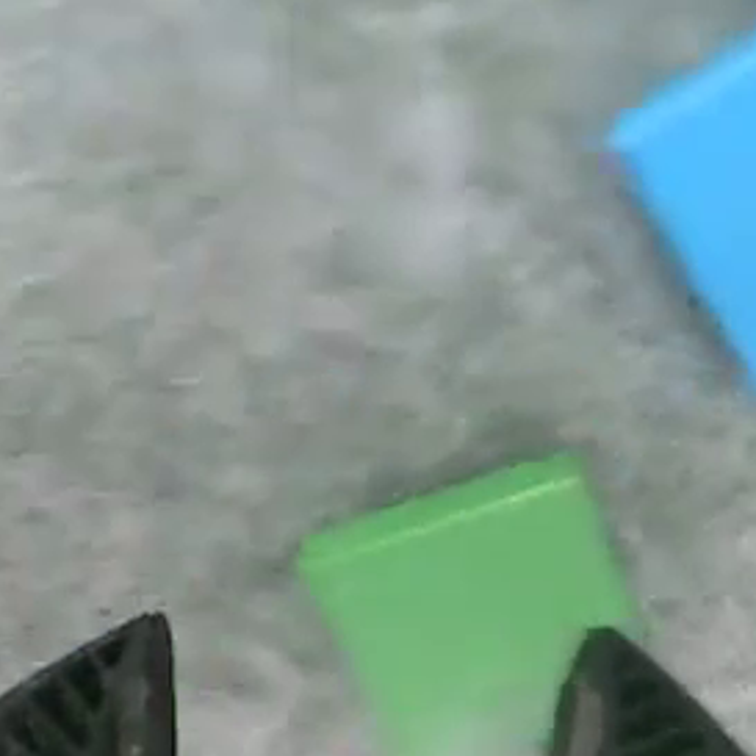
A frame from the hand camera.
Using screen coordinates where y increases downward, is the dy needed to move a cursor from the blue triangle to the green square negative or positive?
Positive.

In a horizontally flipped copy of this photo, which side of the green square would the blue triangle be on: left or right?
Left.

Using top-left origin pixel coordinates, which of the blue triangle or the green square has the minimum vertical coordinate?
The blue triangle.

After the wrist spins the camera half a turn around its viewing axis, where would the green square be relative to the blue triangle: right or left?
Right.

